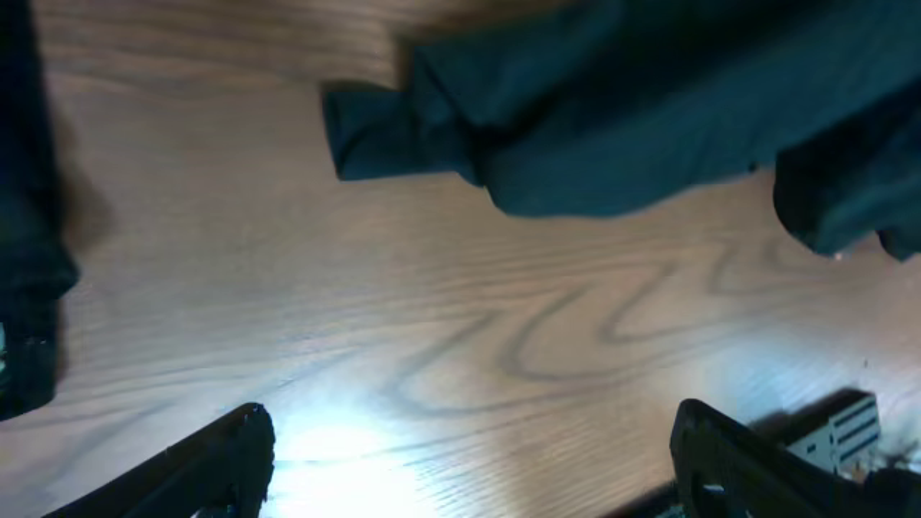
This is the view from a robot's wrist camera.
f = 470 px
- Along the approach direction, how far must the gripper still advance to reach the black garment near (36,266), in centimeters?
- 10.5 cm in the pointing direction.
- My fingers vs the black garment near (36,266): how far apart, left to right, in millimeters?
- About 182 mm to the left, I think.
